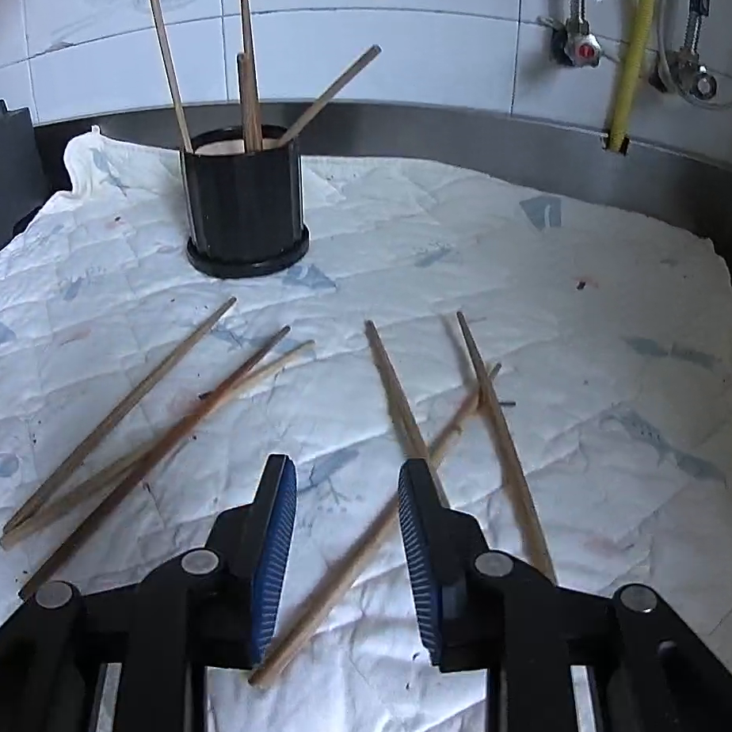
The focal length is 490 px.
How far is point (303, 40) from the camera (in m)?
0.469
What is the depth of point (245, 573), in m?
0.073
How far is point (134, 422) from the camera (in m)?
0.276
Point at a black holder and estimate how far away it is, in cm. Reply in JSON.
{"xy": [242, 200], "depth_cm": 37.1}
